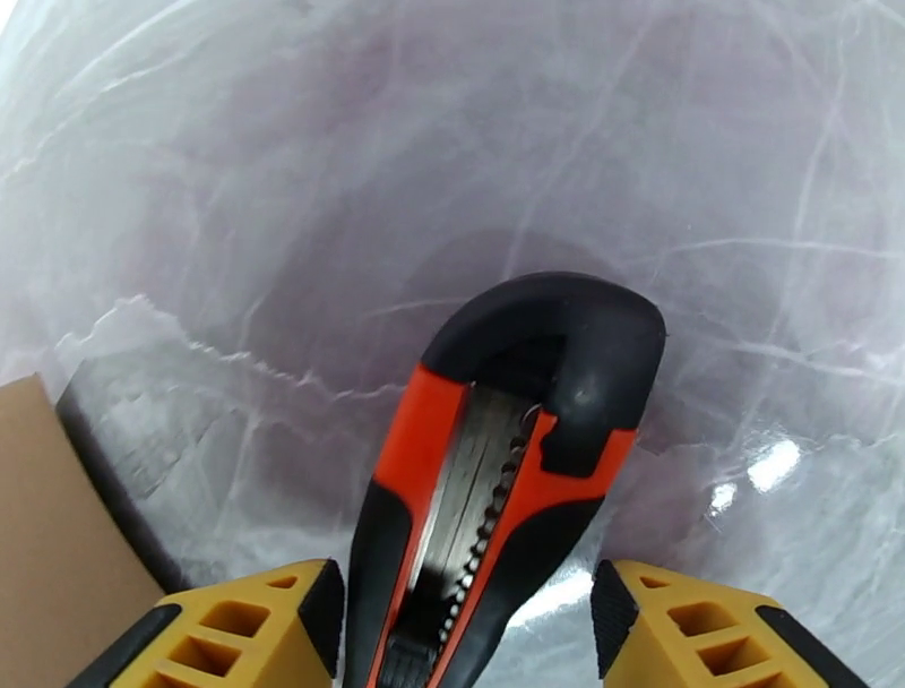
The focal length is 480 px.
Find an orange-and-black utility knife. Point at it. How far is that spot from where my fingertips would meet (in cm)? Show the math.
Where the fingertips would meet: pixel (476, 581), depth ≈ 9.0 cm
Orange-and-black utility knife: pixel (510, 438), depth ≈ 7.3 cm
Forward = object depth - fingertip depth = 7.3 - 9.0 = -1.7 cm
Right of the fingertips ≈ 0.5 cm
Down from the fingertips ≈ -3.4 cm
Total distance = sqrt(forward^2 + right^2 + down^2) = sqrt((-1.7)^2 + 0.5^2 + (-3.4)^2) = 3.8 cm
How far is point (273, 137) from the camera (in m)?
0.091
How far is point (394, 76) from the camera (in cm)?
8.3
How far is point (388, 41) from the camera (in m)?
0.082
